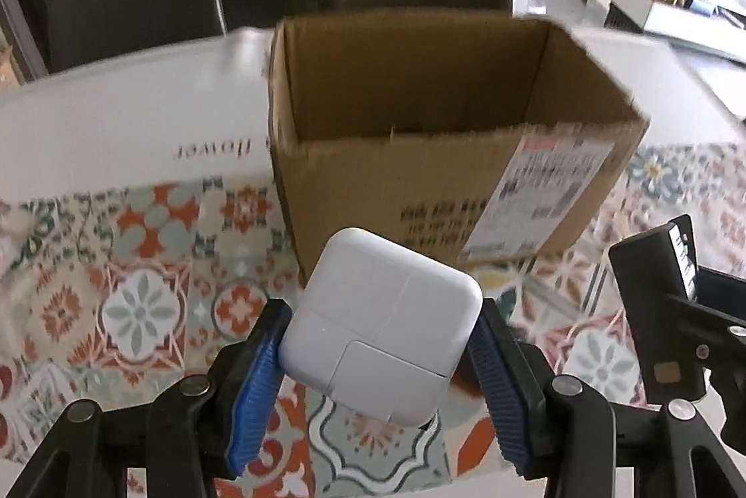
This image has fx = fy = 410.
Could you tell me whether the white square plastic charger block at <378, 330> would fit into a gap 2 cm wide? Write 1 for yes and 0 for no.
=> 0
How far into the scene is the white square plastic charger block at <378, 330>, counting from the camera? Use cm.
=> The camera is 9.8 cm from the white square plastic charger block at <378, 330>.
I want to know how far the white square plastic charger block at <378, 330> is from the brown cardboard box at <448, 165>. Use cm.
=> Just about 13.6 cm.
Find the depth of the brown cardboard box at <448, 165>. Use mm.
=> Roughly 218 mm.
